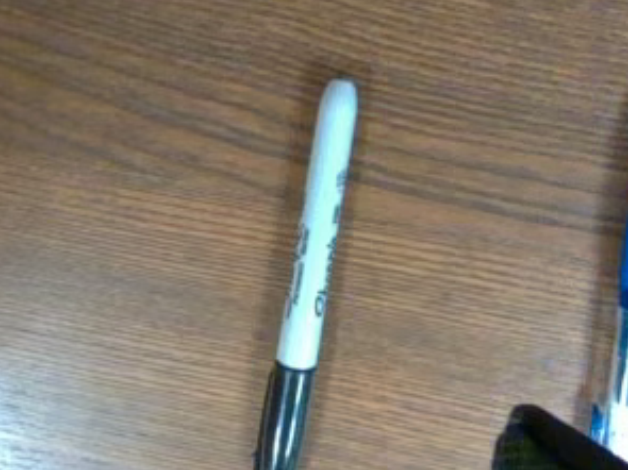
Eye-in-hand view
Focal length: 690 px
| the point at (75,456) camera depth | 0.233 metres |
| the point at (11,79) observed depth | 0.206 metres |
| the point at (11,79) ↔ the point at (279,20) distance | 0.086 metres |
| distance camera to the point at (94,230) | 0.216 metres |
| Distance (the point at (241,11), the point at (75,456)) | 0.157 metres |
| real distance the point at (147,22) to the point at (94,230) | 0.067 metres |
